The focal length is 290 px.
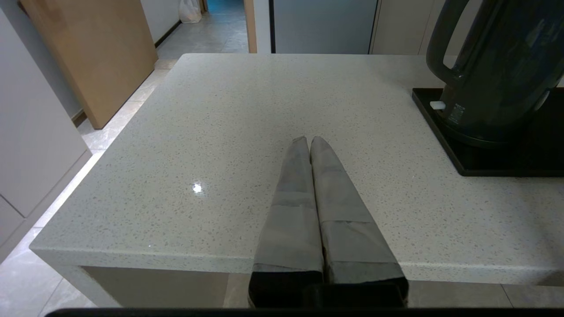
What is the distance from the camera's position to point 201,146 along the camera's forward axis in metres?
0.481

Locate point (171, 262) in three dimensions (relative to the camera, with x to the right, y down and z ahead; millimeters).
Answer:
(-134, 120, 340)

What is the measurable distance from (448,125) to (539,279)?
256mm

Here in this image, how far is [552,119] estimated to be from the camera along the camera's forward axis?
0.511 meters

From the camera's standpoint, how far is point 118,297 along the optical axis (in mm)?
415

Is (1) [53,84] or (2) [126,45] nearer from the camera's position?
(1) [53,84]

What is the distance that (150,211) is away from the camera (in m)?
0.384

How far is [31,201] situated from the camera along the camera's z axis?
4.923 feet

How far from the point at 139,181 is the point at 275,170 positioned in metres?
0.206

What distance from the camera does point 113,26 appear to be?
2237 millimetres

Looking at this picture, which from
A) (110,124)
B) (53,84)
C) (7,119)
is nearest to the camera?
(7,119)

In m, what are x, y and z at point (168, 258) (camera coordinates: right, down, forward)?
(-0.137, 0.114, 0.337)

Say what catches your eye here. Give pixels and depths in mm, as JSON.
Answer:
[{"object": "kettle", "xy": [497, 66], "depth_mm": 393}]

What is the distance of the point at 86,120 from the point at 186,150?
2157 mm

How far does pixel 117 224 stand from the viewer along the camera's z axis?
0.370 m

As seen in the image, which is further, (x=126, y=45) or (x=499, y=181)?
(x=126, y=45)

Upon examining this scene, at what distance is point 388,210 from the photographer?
38.1cm

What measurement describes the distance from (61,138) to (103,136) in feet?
1.401
